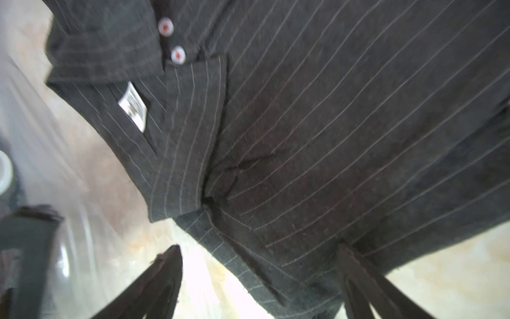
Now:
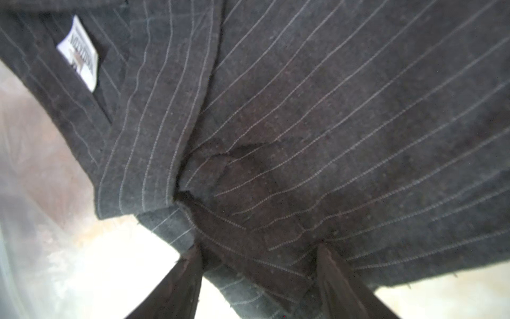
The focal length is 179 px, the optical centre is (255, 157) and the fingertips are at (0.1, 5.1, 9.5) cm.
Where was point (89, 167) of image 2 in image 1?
[142, 185]
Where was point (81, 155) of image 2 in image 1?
[136, 177]
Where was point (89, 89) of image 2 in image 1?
[140, 130]
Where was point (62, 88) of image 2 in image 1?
[122, 131]
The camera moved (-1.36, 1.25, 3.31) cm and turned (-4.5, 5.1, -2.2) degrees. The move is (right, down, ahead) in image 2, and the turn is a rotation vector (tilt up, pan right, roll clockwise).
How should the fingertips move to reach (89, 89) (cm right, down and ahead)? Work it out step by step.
In image 1: (140, 130)
Lens distortion: small, but non-square pixels can throw off triangulation
Depth ≈ 11.8 cm
Right of the camera ≈ -11.0 cm
Down from the camera ≈ -4.2 cm
Offset = (right, down, depth) - fingertips = (-11.0, -4.2, 11.8) - (0.1, 5.1, 9.5) = (-11.1, -9.3, 2.3) cm
Between the fingers? no
